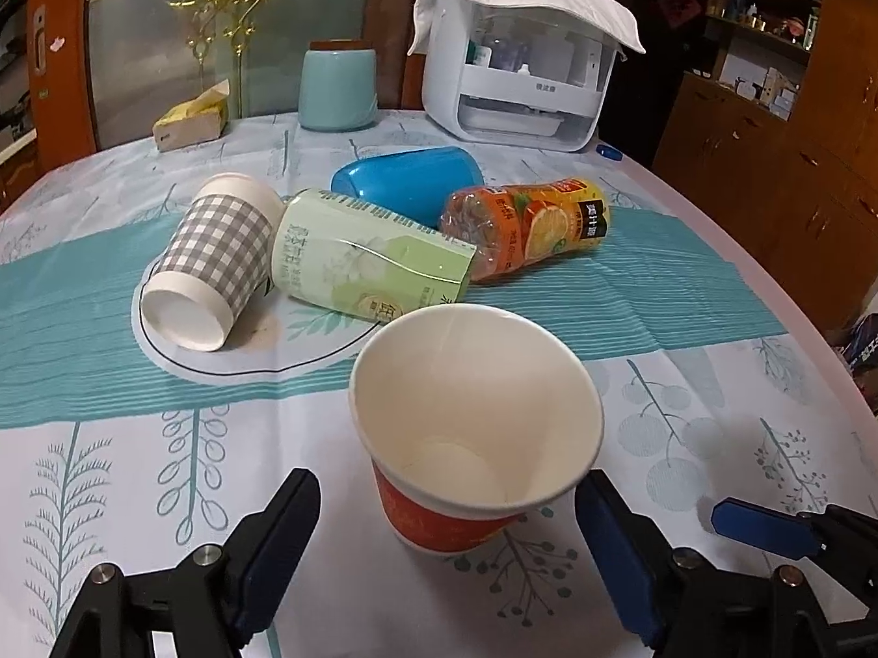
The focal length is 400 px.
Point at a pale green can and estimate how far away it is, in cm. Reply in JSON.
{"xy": [367, 256], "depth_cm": 18.7}
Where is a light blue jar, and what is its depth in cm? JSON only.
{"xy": [339, 90], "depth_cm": 42.2}
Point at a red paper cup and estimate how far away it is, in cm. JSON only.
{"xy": [471, 432], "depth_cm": 15.2}
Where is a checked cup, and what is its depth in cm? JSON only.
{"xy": [218, 263], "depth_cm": 17.1}
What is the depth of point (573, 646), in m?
0.13
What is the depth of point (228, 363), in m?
0.19
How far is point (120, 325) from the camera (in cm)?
19.7
